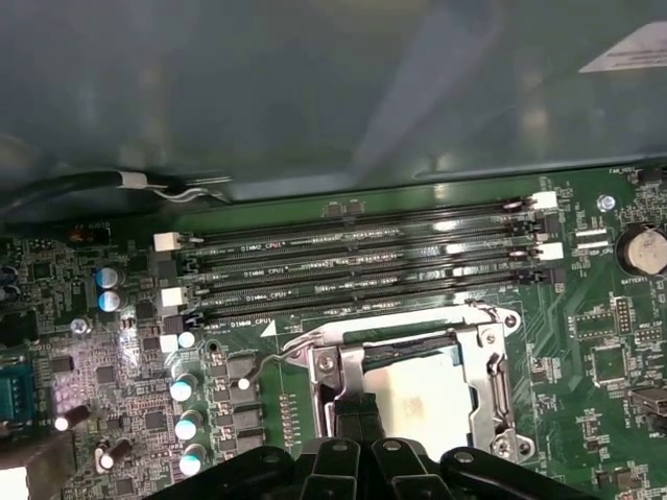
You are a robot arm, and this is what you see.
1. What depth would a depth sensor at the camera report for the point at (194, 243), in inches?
Around 6.3in.
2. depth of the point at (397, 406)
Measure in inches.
Around 6.5in.
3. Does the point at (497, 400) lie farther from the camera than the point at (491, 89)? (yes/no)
Yes.
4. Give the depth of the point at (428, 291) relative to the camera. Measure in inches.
Around 6.9in.
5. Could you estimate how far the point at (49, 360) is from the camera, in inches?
Around 6.3in.
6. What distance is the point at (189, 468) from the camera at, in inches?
Around 6.2in.
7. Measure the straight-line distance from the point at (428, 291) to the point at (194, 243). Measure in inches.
Around 3.8in.
